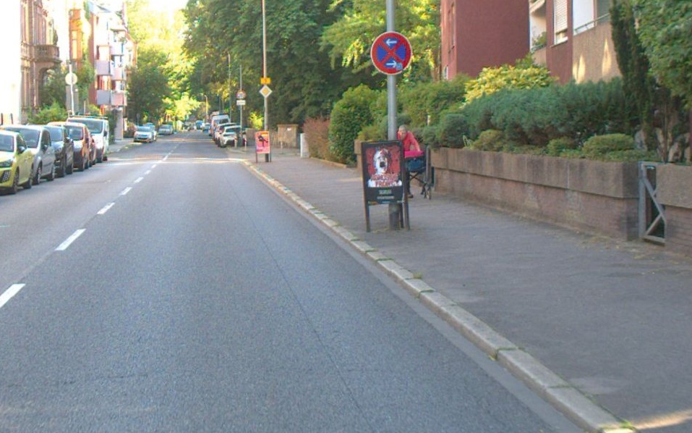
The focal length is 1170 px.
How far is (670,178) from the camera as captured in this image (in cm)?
1295

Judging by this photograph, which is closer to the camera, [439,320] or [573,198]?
[439,320]

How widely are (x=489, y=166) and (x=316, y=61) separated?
2046 inches

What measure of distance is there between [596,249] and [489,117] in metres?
8.00

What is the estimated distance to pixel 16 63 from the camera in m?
59.5

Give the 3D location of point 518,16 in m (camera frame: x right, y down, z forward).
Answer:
(5.79, -6.46, 40.01)

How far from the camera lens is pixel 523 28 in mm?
40022

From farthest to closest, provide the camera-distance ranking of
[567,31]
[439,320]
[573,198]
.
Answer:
[567,31] > [573,198] > [439,320]

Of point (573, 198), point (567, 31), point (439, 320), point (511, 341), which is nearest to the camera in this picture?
point (511, 341)

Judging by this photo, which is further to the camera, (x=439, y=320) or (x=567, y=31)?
(x=567, y=31)

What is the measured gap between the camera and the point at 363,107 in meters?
40.1

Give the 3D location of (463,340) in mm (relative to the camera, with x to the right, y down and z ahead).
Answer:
(855, 863, 8844)

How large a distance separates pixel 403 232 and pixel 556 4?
52.4 feet

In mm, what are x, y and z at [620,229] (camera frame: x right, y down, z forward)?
(3294, 131, 14611)

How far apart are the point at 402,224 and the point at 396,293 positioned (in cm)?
624

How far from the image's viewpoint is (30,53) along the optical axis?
6774 centimetres

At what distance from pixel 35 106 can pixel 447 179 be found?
49.0m

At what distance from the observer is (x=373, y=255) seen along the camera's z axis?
14358mm

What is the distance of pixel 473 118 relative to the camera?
22318 mm

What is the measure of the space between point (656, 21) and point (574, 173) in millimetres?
3858

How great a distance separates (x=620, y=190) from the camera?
14.4 m

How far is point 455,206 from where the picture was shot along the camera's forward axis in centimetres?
2067
